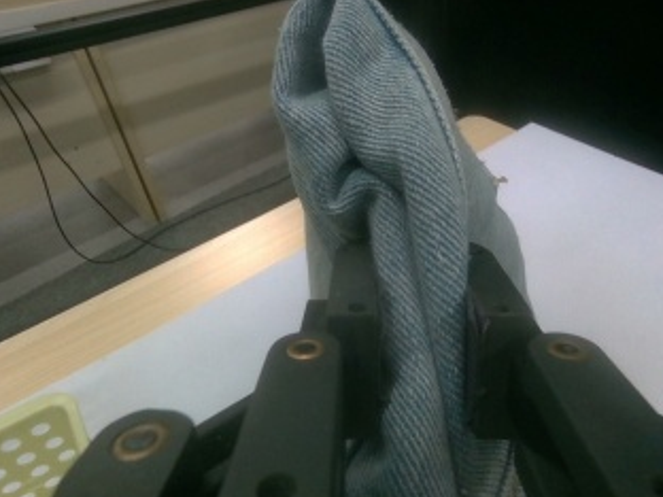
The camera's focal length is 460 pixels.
1. depth of the point at (x=245, y=262)
Use a full sentence.
The z-distance from the camera to the point at (x=245, y=262) is 497 millimeters.
2. Depth estimate for the point at (x=156, y=96), please. Use a full sentence.
The point at (x=156, y=96) is at a depth of 1409 millimeters.
3. Farther one, the point at (x=477, y=100) or the point at (x=105, y=345)? Use a full sentence.
Between the point at (x=477, y=100) and the point at (x=105, y=345), the one lying at greater depth is the point at (x=477, y=100).
4. Please report the distance between the lens and the point at (x=570, y=45). Use a full sentence.
The camera sees the point at (x=570, y=45) at a depth of 991 millimeters.
5. Depth reading at the point at (x=179, y=54)? Use a full sentence.
The point at (x=179, y=54) sits 1384 millimeters from the camera.
6. Between the point at (x=156, y=96) and the point at (x=105, y=345), how far is it? Use a full sentence.
The point at (x=156, y=96) lies at a distance from the point at (x=105, y=345) of about 1162 millimeters.
7. Estimate depth: the point at (x=581, y=194). Use a full sentence.
The depth of the point at (x=581, y=194) is 509 millimeters.
